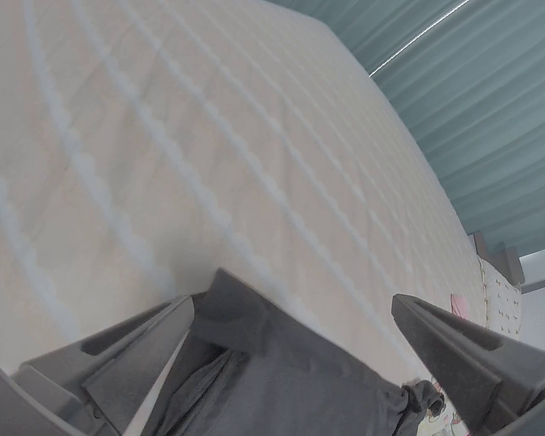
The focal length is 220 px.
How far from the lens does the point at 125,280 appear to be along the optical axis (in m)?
0.146

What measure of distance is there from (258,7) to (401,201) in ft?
2.154

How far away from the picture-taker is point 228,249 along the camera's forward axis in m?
0.202

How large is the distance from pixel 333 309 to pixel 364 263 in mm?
97

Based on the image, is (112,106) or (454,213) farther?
(454,213)

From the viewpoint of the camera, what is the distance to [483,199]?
3.427ft

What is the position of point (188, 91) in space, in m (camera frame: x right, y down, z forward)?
(-0.105, -0.150, 0.228)

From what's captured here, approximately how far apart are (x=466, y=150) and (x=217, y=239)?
148.0 cm

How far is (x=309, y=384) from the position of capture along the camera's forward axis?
0.640 feet

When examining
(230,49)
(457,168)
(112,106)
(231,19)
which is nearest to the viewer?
(112,106)

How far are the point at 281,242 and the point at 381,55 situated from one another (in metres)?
1.328

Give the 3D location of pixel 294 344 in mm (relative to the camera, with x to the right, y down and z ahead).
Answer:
(19, 123, 196)

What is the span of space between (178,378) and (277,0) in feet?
5.981

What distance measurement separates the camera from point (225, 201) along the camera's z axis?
0.215 m

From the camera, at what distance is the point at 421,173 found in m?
0.699

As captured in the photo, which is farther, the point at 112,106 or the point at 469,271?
the point at 469,271

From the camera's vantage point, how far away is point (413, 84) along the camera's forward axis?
94.4 cm

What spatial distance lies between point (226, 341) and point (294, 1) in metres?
1.716

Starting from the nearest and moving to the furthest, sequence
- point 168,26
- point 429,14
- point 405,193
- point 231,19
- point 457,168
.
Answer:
point 168,26 < point 231,19 < point 405,193 < point 429,14 < point 457,168

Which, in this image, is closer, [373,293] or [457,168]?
[373,293]

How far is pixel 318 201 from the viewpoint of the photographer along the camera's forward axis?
0.972 feet

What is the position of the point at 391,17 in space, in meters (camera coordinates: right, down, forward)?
(0.637, -1.082, 0.779)

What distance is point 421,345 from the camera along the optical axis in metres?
0.066
